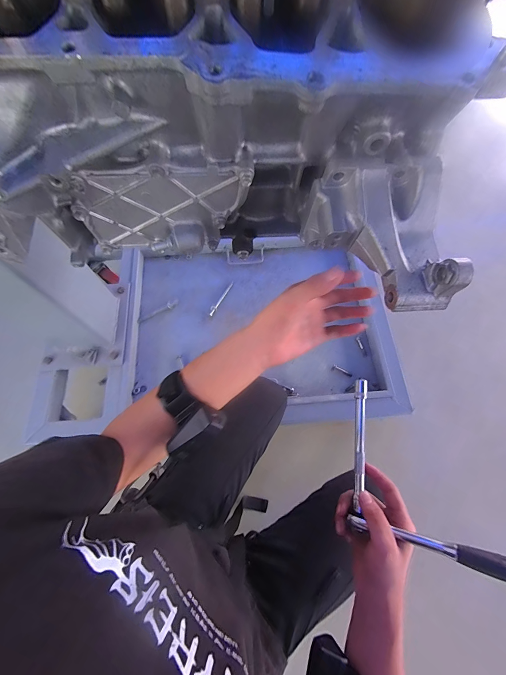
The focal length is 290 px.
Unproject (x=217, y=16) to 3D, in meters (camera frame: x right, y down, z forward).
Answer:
(-0.024, -0.215, 0.192)

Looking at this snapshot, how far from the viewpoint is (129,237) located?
34.5 centimetres

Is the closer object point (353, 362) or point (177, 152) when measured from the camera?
point (177, 152)

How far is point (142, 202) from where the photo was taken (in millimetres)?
298

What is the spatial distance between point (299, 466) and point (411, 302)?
65.5cm

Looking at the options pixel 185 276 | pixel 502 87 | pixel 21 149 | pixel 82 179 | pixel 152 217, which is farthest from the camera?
pixel 185 276

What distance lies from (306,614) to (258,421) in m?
0.293

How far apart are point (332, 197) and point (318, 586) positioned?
55.6 centimetres

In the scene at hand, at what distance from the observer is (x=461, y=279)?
23.4cm

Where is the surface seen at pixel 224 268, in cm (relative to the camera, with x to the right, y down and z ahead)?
(-8.8, -21.5, 89.0)

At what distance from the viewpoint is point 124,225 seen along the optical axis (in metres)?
0.327

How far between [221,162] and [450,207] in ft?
3.984

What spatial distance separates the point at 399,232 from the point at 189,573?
0.403 meters

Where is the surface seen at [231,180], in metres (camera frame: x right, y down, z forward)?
(-0.021, -0.151, 0.274)

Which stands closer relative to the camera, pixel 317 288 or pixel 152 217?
pixel 317 288

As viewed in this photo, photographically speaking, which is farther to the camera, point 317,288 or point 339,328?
point 339,328

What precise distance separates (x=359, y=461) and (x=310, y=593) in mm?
254

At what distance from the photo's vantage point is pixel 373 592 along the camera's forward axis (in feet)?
1.045

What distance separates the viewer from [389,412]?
718 millimetres

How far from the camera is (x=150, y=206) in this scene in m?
0.304

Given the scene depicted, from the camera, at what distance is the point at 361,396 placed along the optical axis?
1.297 ft

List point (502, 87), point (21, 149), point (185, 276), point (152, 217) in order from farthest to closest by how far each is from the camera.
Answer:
1. point (185, 276)
2. point (152, 217)
3. point (21, 149)
4. point (502, 87)

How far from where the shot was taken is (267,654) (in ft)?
1.338
